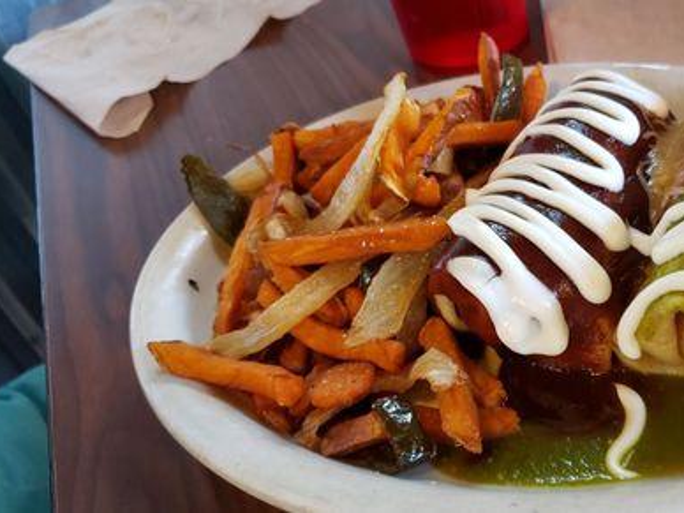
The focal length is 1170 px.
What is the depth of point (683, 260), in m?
0.391
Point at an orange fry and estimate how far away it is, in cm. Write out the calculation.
Position in the image: (358, 242)
Opposite edges: (263, 254), (448, 230)
Size in pixels = √((448 - 263)² + (254 - 230)²) = 187 px
True size ≈ 7.1 cm
Depth = focal length · true size / size in pixels = 1170 · 7.1 / 187 = 44.4 cm
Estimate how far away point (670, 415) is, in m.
0.402
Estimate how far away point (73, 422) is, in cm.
46.7
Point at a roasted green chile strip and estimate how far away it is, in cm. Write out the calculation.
Position in the image: (214, 198)
Opposite edges: (184, 156), (238, 233)
Size in pixels = √((238 - 184)² + (233 - 156)²) = 94 px
True size ≈ 4.1 cm
Depth = focal length · true size / size in pixels = 1170 · 4.1 / 94 = 51.0 cm
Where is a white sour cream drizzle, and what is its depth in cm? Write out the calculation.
Position in the image: (556, 191)
Opposite edges: (499, 335), (612, 74)
Size in pixels = √((612 - 499)² + (335 - 74)²) = 284 px
True size ≈ 10.3 cm
Depth = focal length · true size / size in pixels = 1170 · 10.3 / 284 = 42.4 cm
